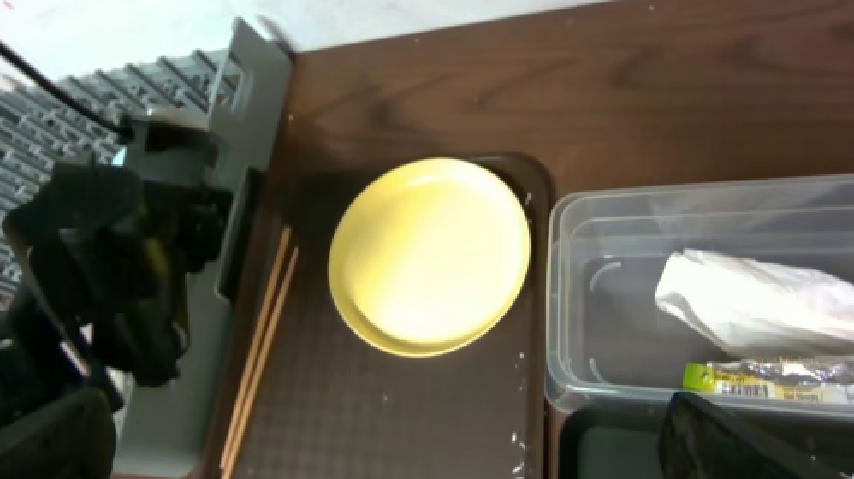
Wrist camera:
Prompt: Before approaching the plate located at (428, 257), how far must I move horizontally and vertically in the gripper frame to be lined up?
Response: right: 4.1 cm, down: 15.8 cm

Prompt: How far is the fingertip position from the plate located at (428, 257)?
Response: 41.5 cm

